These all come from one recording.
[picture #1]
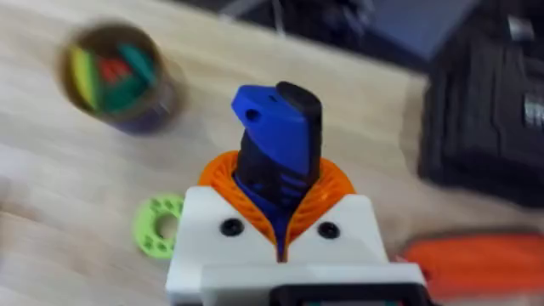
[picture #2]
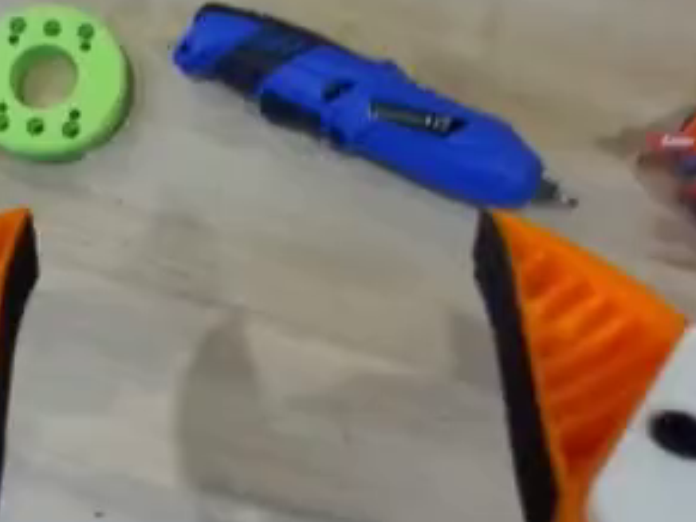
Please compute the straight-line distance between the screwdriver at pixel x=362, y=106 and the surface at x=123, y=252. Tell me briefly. Just about 15.1 centimeters.
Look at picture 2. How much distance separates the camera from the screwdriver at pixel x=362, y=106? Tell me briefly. 45.4 centimeters, roughly.
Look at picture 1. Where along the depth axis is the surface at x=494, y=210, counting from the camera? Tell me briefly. Somewhere near 49.5 centimeters.
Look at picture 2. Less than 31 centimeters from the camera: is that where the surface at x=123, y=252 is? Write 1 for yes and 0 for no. 0
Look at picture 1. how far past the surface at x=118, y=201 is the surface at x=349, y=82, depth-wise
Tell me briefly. I'd say 7.2 centimeters.
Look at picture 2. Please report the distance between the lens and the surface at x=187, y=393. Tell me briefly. Its depth is about 46.0 centimeters.
